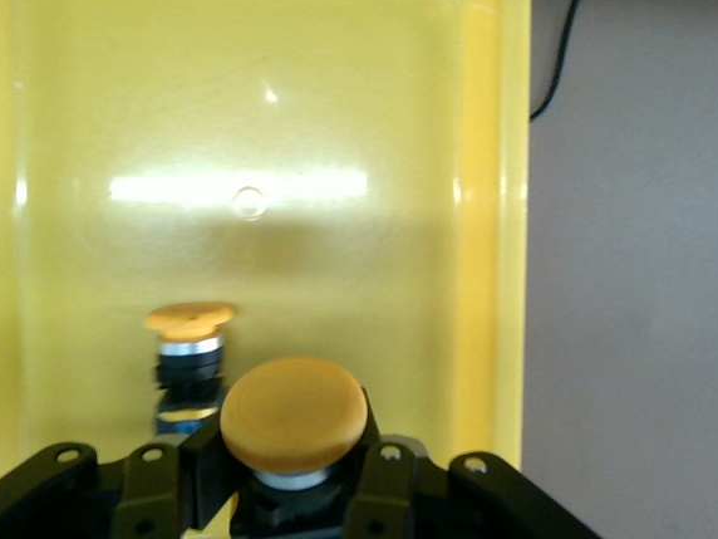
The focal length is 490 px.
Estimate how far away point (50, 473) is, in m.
0.103
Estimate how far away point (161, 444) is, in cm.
11.9
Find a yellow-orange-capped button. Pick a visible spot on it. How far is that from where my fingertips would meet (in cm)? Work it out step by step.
Where the fingertips would meet: pixel (303, 416), depth: about 16.4 cm
Yellow-orange-capped button: pixel (295, 413), depth: about 12.0 cm
Ahead = object depth - fingertip depth = 12.0 - 16.4 = -4.4 cm
Right of the fingertips: about 0.1 cm
Down from the fingertips: about -1.6 cm
Distance = sqrt(ahead^2 + right^2 + down^2) = sqrt((-4.4)^2 + 0.1^2 + (-1.6)^2) = 4.7 cm
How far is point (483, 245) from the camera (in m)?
0.246
